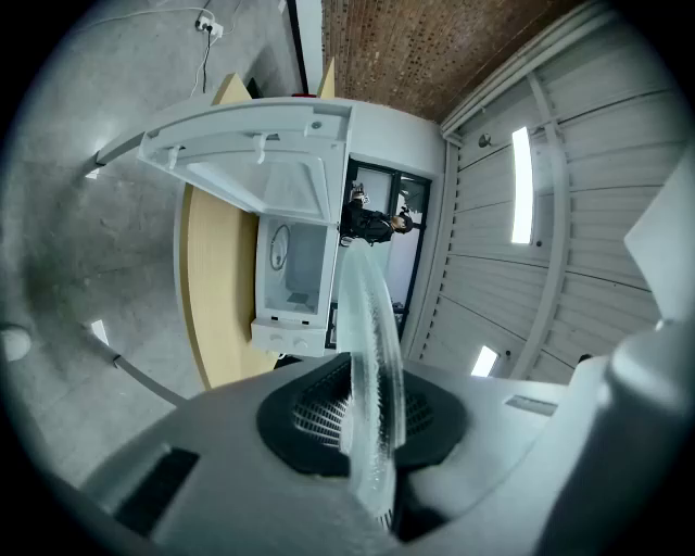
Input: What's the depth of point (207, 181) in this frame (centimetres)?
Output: From the lens, point (207, 181) is about 18 centimetres away.
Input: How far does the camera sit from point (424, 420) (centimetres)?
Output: The estimated depth of point (424, 420) from the camera is 6 centimetres.
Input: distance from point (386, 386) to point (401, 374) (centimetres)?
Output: distance from point (386, 386) to point (401, 374) is roughly 1 centimetre
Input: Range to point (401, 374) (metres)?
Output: Relative to the camera, point (401, 374) sits at a depth of 0.08 metres.
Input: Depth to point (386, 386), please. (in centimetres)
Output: Seen from the camera, point (386, 386) lies at a depth of 8 centimetres.
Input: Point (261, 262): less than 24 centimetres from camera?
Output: No.
